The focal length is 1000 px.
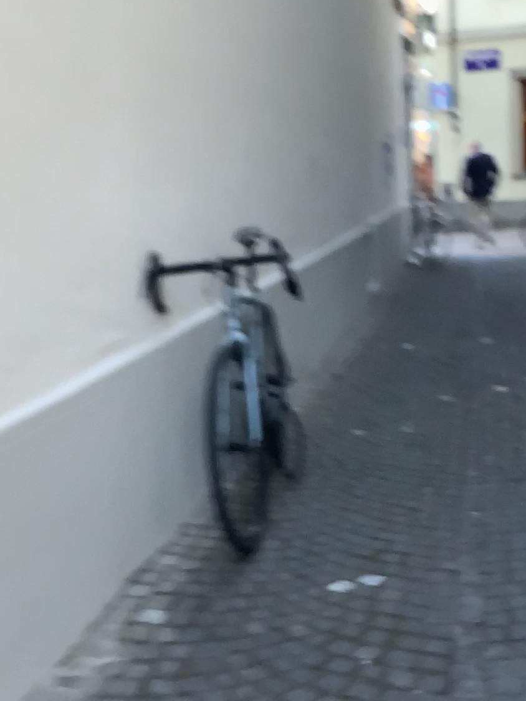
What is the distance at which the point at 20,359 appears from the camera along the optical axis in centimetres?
254

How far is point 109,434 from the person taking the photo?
3.04m

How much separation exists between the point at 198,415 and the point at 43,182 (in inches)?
51.9

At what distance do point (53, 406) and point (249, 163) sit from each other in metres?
2.50

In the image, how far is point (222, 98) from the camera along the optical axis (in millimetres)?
4427

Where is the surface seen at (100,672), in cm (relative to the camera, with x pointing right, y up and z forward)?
(-40, -81, 257)

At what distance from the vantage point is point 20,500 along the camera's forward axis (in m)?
2.48

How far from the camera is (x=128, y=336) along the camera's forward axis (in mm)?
3302

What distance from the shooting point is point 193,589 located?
3081mm

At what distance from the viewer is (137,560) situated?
3228 mm

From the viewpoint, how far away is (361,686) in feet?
8.18

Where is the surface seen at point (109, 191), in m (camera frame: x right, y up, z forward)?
(-0.48, 0.50, 3.16)

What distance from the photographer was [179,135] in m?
3.85

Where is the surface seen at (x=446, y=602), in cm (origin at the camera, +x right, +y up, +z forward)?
(54, -74, 294)
